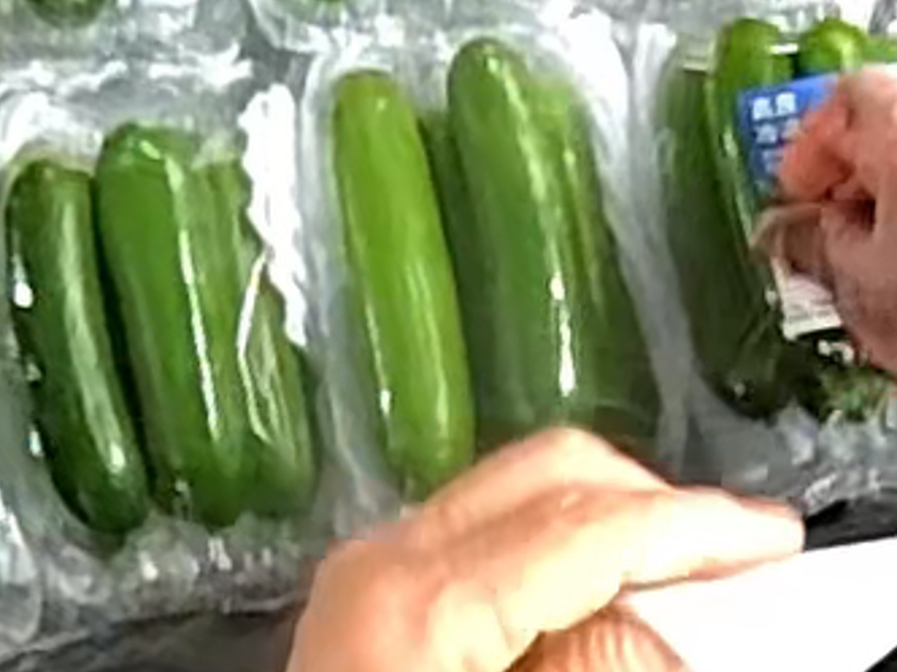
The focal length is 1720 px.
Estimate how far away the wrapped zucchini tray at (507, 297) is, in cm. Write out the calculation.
Edges: (354, 63), (431, 493)
Actual size ≈ 14.3 cm
Size in pixels = sqrt((431 - 354)^2 + (493 - 63)^2) = 437 px
Distance = focal length * actual size / size in pixels = 1720 * 14.3 / 437 = 56.3 cm
